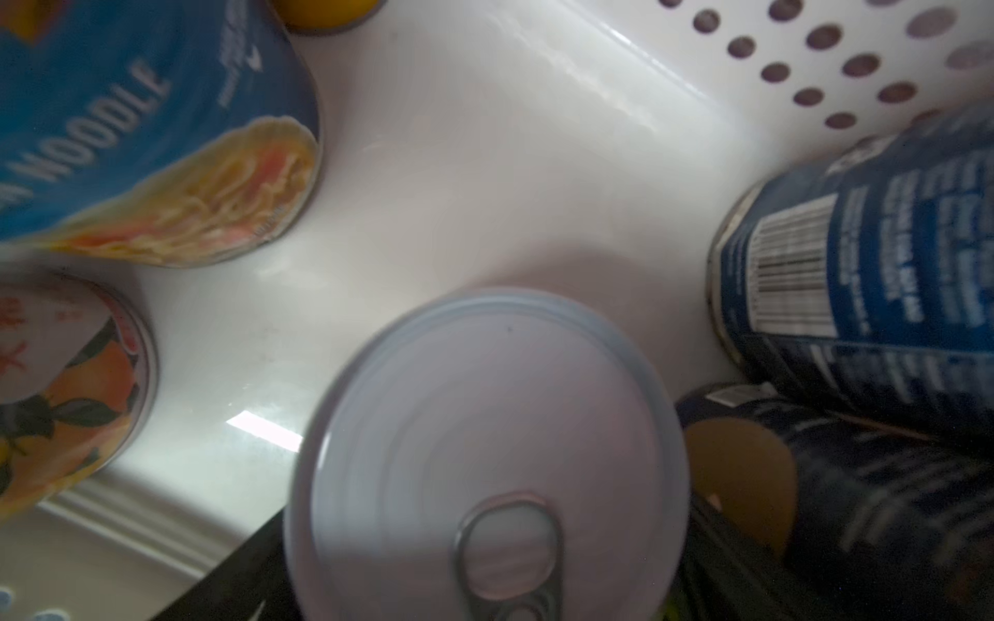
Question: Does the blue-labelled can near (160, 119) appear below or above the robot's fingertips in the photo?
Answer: above

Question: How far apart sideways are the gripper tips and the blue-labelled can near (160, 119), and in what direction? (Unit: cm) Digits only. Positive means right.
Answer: -5.6

